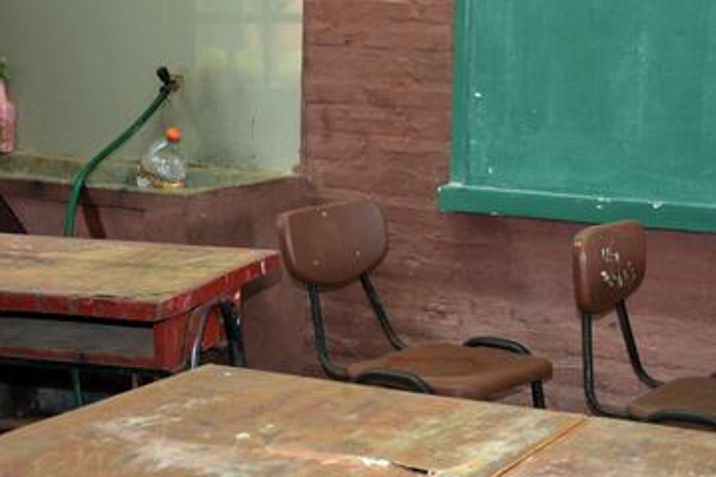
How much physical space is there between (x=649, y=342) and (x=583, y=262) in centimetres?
86

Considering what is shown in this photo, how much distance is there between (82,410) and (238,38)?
8.47 ft

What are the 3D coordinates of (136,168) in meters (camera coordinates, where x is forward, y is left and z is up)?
(4.52, 0.71, 0.22)

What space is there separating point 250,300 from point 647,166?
4.09 feet

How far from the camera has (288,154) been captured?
4367 mm

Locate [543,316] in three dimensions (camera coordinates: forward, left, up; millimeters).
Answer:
(4020, -556, -232)

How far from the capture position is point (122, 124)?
15.1ft

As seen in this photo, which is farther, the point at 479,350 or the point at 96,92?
the point at 96,92

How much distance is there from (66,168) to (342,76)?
3.35 ft

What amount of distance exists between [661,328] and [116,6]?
2.07 m

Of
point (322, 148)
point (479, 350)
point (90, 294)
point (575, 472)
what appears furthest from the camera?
point (322, 148)

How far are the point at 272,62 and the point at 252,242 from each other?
0.59 metres

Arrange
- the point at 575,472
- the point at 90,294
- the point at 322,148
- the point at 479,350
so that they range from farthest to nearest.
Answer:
1. the point at 322,148
2. the point at 479,350
3. the point at 90,294
4. the point at 575,472

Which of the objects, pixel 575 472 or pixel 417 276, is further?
pixel 417 276

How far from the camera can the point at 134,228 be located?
161 inches

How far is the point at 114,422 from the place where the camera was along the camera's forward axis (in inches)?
74.3

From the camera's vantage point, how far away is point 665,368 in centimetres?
384

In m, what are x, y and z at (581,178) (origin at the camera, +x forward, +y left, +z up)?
(3.90, -0.65, 0.18)

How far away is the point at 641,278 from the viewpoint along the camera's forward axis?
11.1 ft

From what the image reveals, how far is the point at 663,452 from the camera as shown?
5.68 ft

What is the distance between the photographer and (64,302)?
2.65 metres

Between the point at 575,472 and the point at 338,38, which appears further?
the point at 338,38

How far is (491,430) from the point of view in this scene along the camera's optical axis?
1849 millimetres
